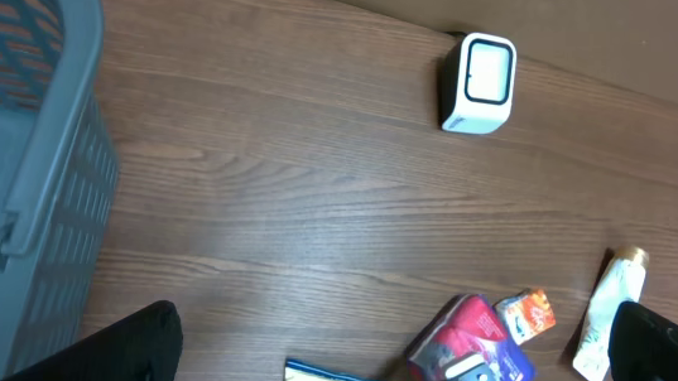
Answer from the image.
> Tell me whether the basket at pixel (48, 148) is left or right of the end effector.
left
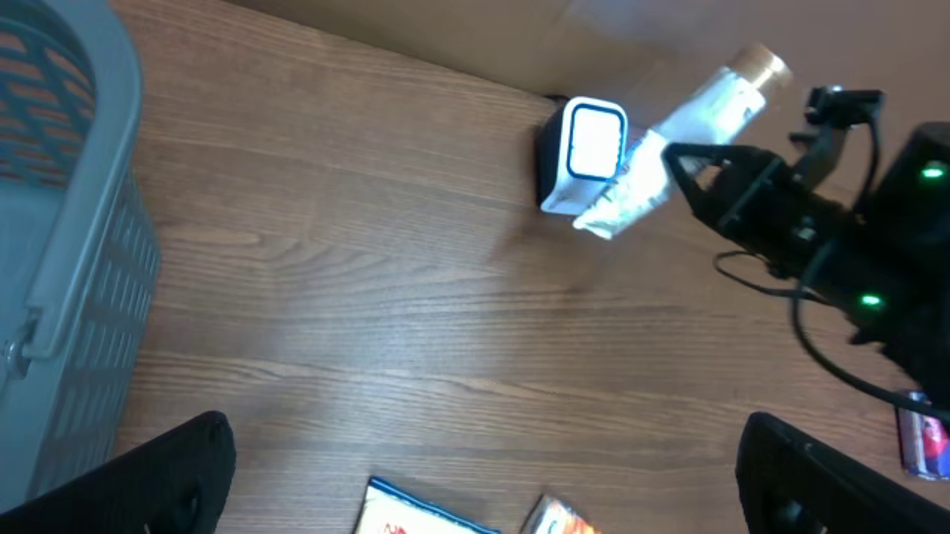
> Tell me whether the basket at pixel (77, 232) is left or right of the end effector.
left
